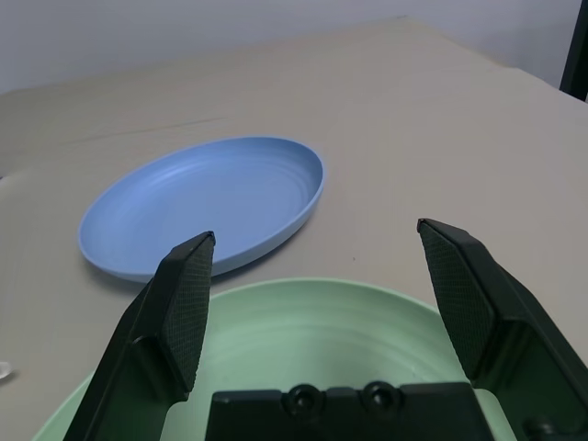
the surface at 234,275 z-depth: 231 mm
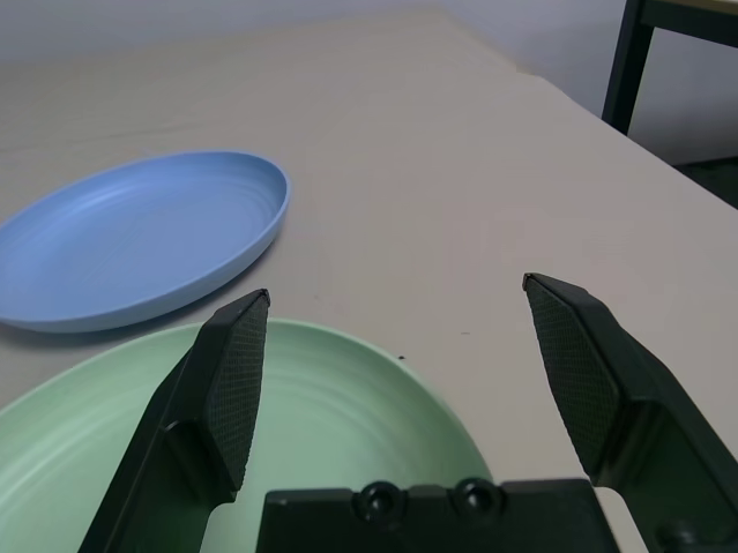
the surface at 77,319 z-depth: 208 mm
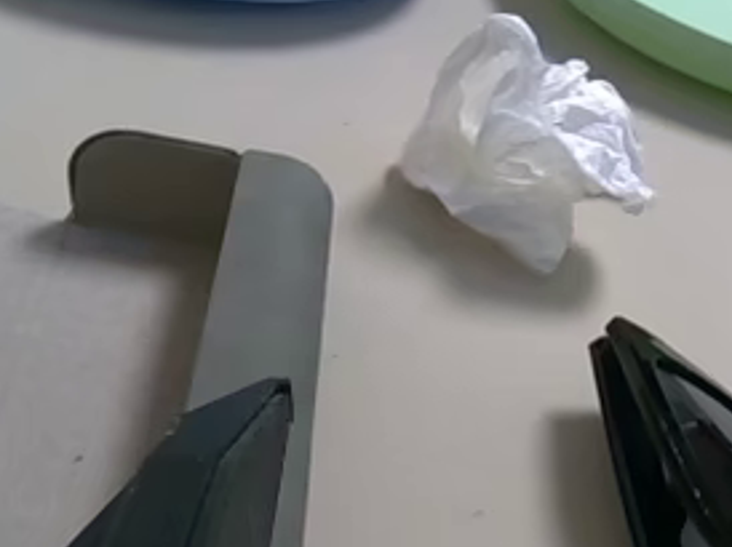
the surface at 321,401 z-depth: 221 mm
